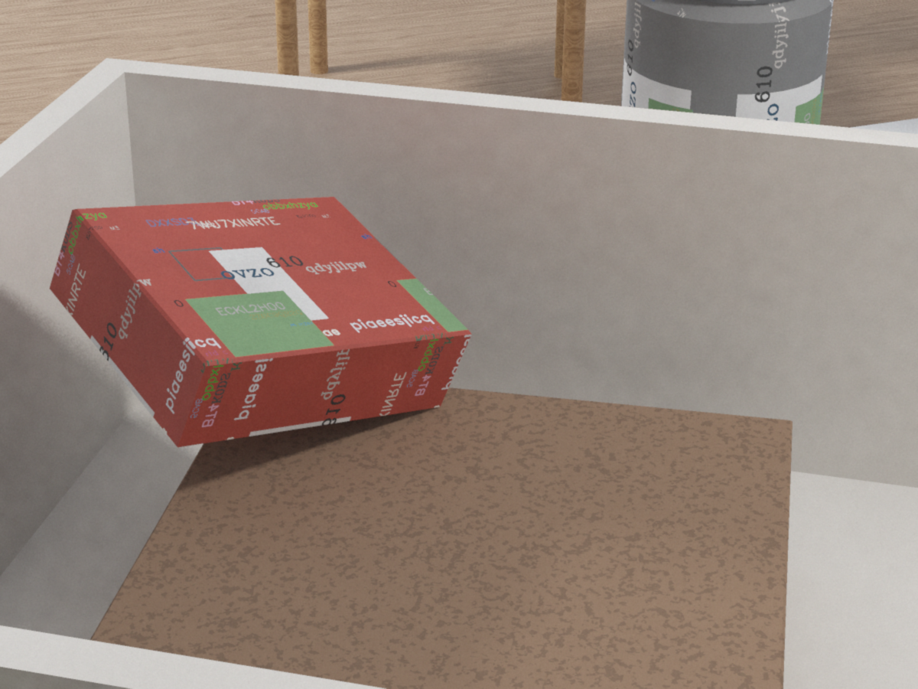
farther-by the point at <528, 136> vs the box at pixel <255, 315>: 81 millimeters
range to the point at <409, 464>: 506 millimeters
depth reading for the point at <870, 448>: 589 millimeters
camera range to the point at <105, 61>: 598 millimeters
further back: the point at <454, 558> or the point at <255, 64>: the point at <255, 64>
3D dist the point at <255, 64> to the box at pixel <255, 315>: 2432 millimeters
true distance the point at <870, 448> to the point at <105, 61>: 279 millimeters
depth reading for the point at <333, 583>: 457 millimeters
